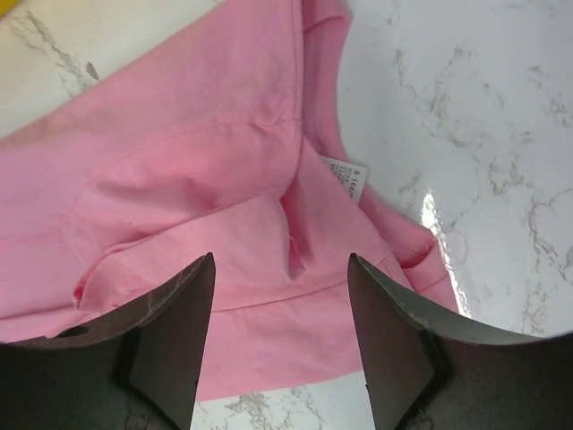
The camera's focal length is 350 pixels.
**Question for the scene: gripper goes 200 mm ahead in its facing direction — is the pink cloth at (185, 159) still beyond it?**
no

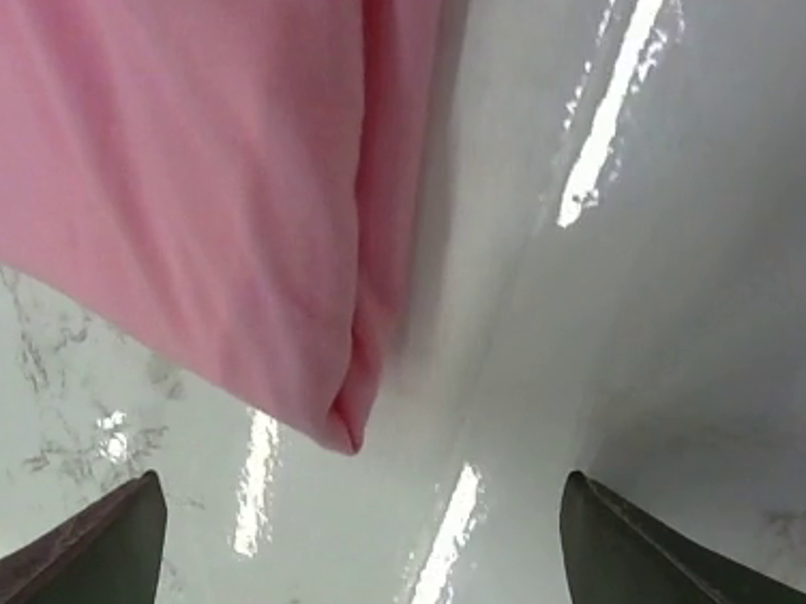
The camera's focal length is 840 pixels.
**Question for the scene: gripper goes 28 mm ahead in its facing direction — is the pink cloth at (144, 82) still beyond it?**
yes

